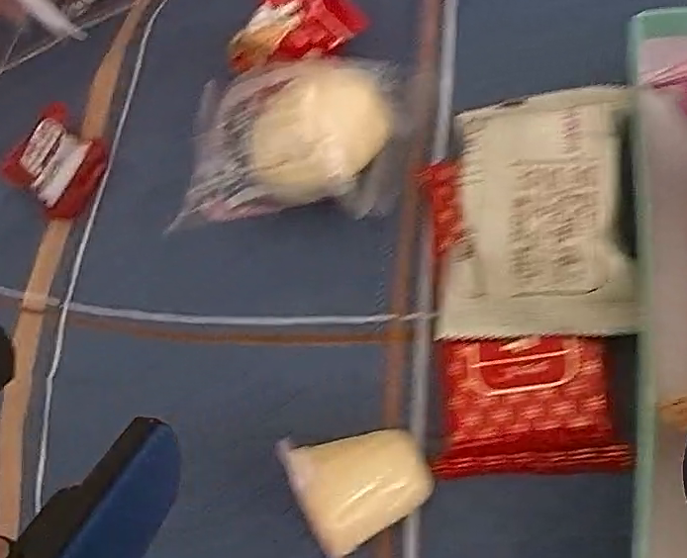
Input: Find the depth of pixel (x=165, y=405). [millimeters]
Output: 254 millimeters
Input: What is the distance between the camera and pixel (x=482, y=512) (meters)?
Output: 0.182 meters
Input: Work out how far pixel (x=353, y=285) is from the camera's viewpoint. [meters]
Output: 0.232 meters
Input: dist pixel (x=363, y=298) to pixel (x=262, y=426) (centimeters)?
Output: 6.3 centimeters
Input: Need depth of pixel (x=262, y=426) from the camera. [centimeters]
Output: 22.9 centimeters
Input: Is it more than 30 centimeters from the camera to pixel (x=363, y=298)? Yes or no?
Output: No
